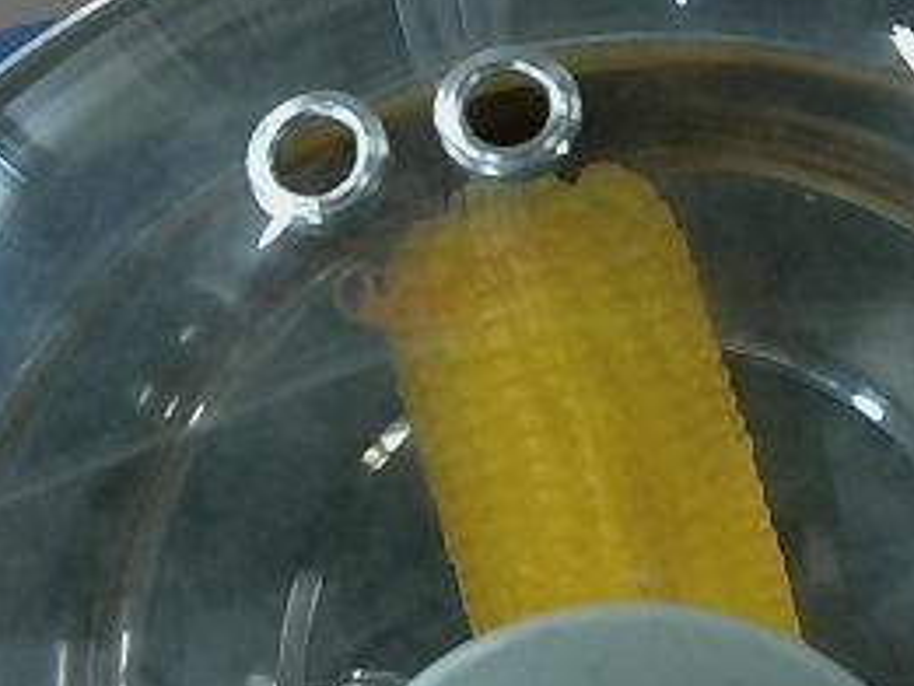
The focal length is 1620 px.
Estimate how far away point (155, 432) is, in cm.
26.2
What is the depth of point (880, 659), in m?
0.292
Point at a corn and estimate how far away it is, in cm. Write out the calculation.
Position in the image: (586, 460)
Edge pixels: (430, 473), (727, 378)
Size in pixels = √((727 − 430)² + (473 − 378)²) = 312 px
Actual size ≈ 4.8 cm
Distance = focal length × actual size / size in pixels = 1620 × 4.8 / 312 = 24.9 cm
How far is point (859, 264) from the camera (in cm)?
26.6
